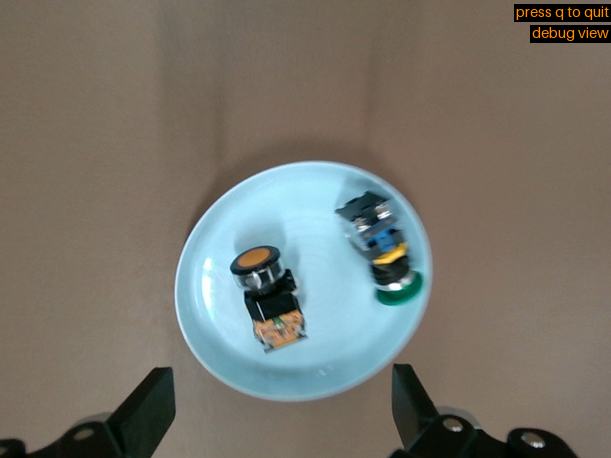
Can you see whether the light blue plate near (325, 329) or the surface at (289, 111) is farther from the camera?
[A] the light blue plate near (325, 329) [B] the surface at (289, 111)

[A] the light blue plate near (325, 329)

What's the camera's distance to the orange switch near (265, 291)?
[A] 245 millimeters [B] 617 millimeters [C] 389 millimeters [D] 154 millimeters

[A] 245 millimeters

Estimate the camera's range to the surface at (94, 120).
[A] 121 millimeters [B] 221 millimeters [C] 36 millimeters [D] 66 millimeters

[B] 221 millimeters

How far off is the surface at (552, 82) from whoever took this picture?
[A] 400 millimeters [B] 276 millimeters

[B] 276 millimeters

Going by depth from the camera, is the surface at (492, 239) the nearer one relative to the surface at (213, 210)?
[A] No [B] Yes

[A] No

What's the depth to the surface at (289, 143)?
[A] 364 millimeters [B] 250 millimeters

[B] 250 millimeters

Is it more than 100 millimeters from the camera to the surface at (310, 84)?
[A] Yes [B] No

[A] Yes

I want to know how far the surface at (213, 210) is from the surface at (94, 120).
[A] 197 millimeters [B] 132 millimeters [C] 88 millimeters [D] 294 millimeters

[C] 88 millimeters

